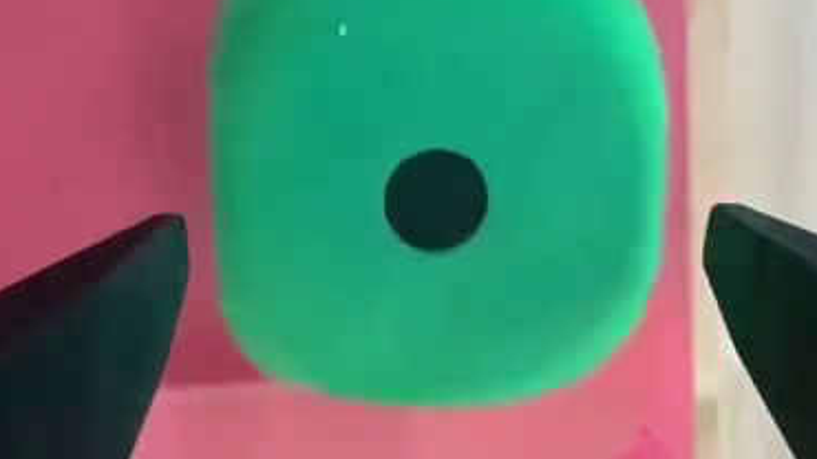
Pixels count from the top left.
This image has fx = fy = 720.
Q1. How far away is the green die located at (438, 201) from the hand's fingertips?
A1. 1.2 centimeters.

